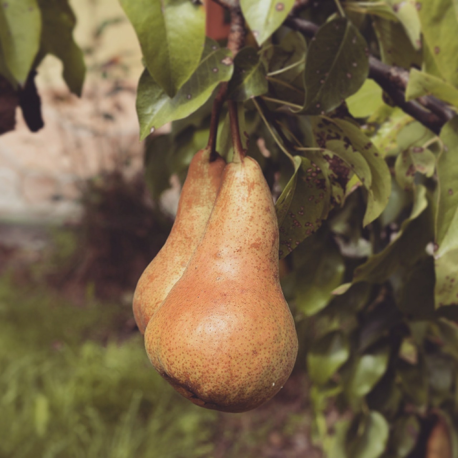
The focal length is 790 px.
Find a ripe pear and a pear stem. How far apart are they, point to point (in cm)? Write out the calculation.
Ripe pear: pixel (229, 305), depth ~ 34.4 cm
Pear stem: pixel (215, 120), depth ~ 38.5 cm
Offset in the image plane ~ 8.7 cm
Depth offset = 38.5 - 34.4 = 4.1 cm
Straight-line distance = sqrt(offset in the image plane**2 + depth offset**2) = sqrt(8.7**2 + 4.1**2) = 9.6 cm
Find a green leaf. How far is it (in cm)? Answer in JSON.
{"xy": [369, 155], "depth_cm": 41.4}
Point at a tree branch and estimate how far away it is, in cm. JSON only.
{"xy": [393, 85], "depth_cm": 46.5}
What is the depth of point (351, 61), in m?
0.423
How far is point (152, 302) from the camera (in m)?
0.379
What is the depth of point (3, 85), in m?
0.558
